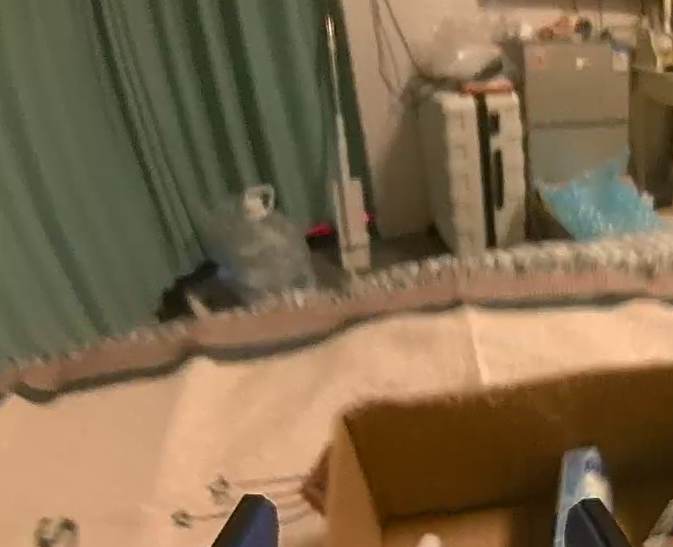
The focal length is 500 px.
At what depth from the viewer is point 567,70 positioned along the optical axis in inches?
56.13

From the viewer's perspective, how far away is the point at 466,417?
22.2 centimetres

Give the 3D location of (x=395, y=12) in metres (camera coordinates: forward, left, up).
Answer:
(1.697, -0.177, 0.981)

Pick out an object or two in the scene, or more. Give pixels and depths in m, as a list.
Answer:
- blue-and-white tissue pack (577, 481): 0.217 m

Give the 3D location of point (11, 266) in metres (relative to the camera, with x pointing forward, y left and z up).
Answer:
(1.095, 0.828, 0.061)

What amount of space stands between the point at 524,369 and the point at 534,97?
53.99 inches

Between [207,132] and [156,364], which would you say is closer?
[156,364]

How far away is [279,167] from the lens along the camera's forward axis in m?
2.00

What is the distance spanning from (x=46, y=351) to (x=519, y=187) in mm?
1499

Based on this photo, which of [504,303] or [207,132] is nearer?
[504,303]

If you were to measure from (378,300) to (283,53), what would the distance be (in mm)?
1647

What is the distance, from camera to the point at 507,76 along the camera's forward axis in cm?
149.0

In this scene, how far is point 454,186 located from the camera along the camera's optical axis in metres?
1.60

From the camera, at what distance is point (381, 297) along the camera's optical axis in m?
0.46

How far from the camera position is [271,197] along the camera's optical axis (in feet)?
5.13

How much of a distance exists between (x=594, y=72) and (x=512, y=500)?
5.264 ft

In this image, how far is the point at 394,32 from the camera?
1.73 meters

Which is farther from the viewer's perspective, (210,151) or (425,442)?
(210,151)
